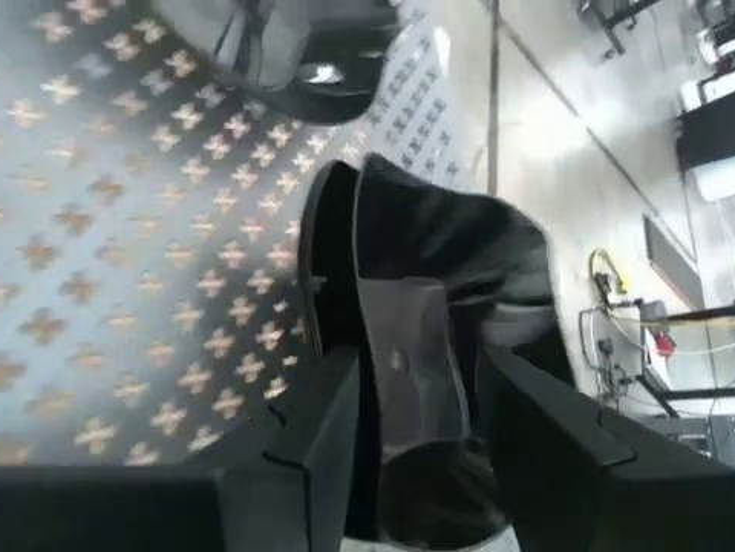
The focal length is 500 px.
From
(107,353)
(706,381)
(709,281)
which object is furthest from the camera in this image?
(709,281)

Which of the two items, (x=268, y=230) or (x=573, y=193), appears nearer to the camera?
(x=268, y=230)

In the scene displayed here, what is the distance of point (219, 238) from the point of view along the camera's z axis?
0.958ft

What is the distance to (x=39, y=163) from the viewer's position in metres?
0.233

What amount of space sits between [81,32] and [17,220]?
112 mm

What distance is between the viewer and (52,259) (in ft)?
0.747

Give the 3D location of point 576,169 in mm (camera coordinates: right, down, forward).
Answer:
(1134, -578, 2684)

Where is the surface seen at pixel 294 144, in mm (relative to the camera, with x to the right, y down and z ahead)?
(-51, -93, 352)

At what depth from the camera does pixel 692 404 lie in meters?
2.604

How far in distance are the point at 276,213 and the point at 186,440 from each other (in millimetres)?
149

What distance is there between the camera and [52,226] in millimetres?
231

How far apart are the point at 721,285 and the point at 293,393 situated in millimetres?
5026

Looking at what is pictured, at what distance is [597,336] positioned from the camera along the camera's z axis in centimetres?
253.7

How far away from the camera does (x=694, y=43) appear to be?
4668mm

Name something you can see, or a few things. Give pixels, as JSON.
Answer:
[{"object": "black mini plate", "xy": [426, 276]}]

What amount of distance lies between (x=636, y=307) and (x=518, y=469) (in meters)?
3.269

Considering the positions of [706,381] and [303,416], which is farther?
[706,381]

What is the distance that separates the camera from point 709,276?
12.991 ft
